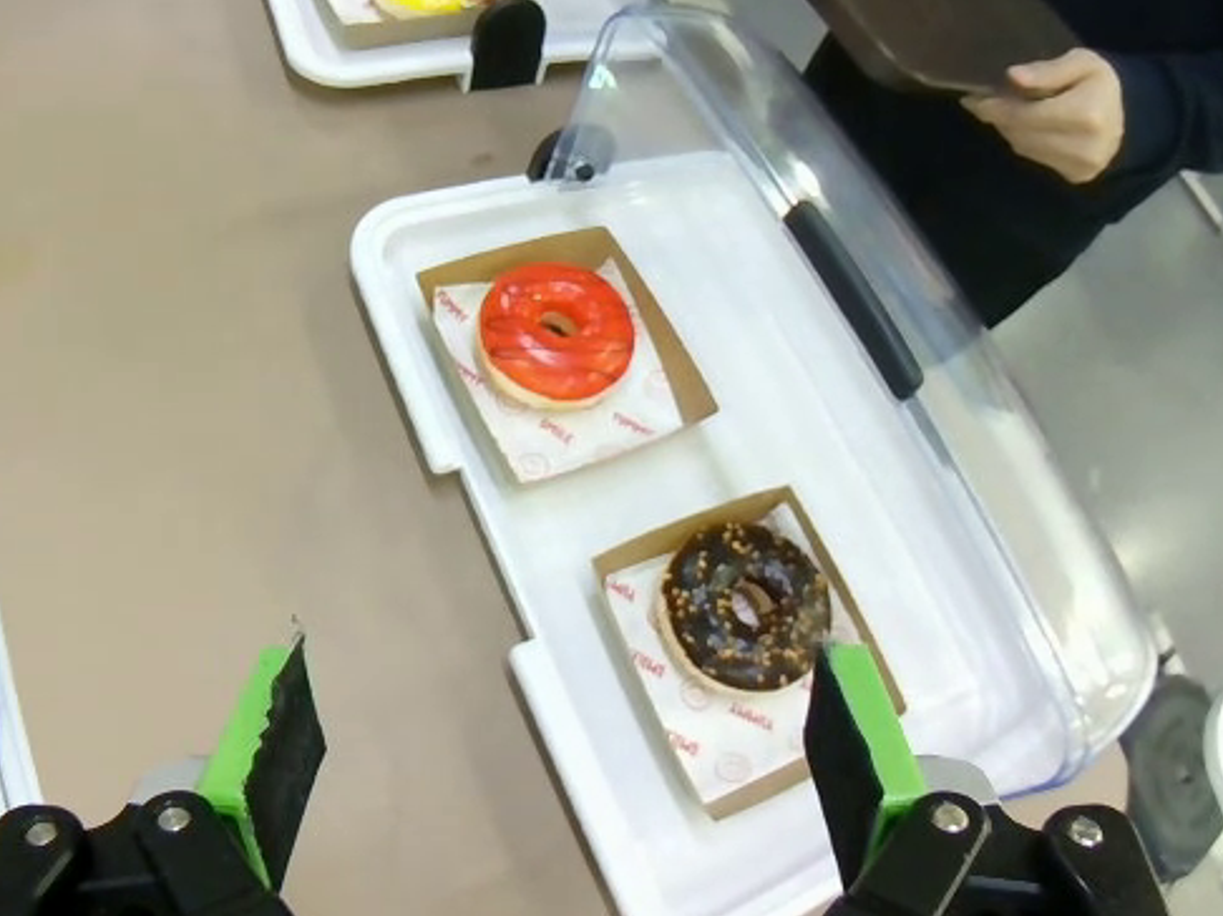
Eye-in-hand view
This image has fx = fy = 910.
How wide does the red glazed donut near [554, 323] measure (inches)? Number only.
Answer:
3.4
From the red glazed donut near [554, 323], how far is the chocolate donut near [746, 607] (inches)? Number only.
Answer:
7.4
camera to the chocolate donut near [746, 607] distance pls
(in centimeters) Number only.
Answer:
45.0
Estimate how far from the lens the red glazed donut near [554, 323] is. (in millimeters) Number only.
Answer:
510
